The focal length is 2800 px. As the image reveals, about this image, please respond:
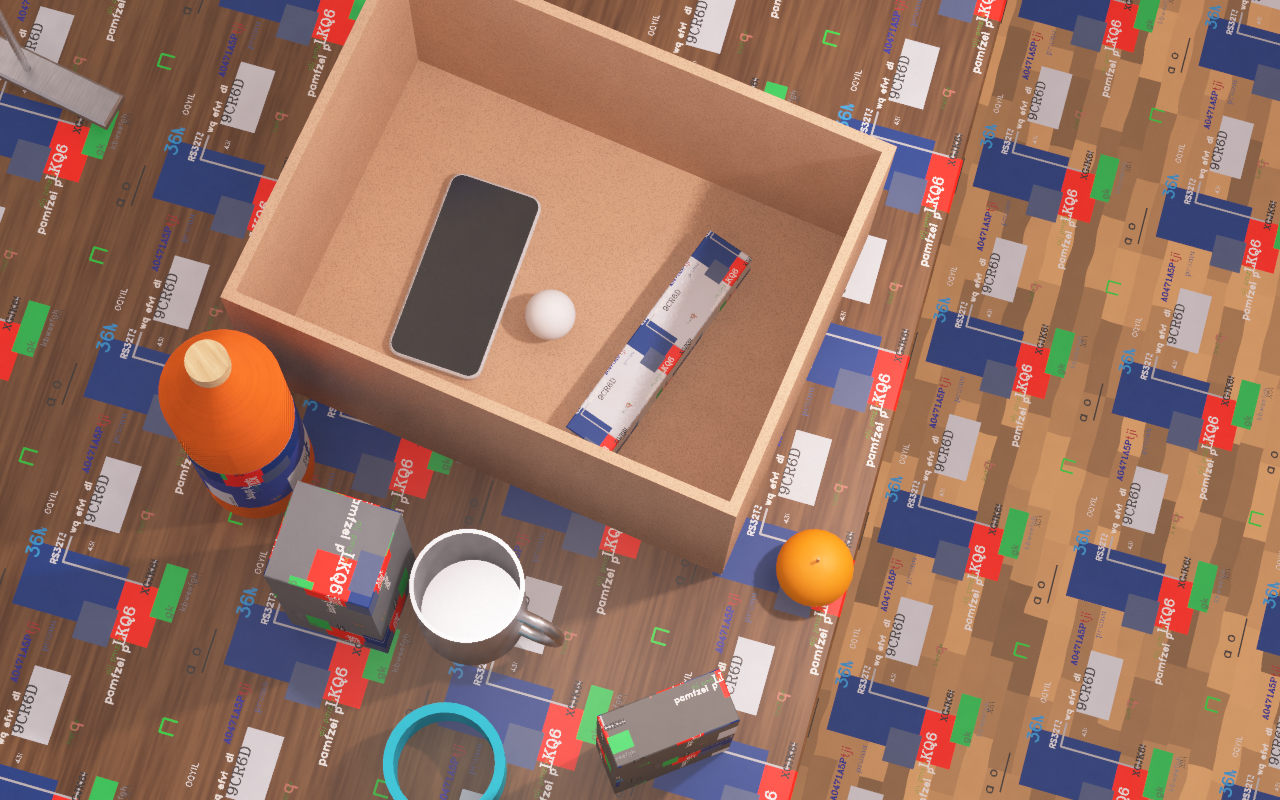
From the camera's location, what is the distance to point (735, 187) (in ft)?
7.36

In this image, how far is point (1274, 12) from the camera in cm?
308.0

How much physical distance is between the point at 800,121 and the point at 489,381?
0.34m

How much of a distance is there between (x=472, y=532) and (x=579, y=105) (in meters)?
0.37

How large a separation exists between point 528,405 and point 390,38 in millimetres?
306

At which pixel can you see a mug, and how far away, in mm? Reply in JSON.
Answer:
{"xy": [474, 599], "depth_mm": 2167}

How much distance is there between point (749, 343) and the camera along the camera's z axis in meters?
2.22

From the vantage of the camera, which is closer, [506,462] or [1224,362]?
[506,462]

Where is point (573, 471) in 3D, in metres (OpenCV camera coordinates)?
(-0.049, 0.052, 2.050)

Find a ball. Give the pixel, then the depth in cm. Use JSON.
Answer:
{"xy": [550, 314], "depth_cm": 218.5}

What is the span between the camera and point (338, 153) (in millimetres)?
2135

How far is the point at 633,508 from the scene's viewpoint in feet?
6.84

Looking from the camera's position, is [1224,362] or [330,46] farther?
[1224,362]

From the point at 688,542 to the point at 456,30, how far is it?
0.44m

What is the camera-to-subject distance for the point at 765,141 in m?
2.12

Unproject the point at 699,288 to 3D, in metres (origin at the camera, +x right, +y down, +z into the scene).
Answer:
(0.047, -0.087, 2.196)

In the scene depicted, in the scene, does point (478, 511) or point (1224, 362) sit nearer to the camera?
point (478, 511)

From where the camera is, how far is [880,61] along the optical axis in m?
2.29

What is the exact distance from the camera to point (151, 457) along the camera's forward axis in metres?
2.19
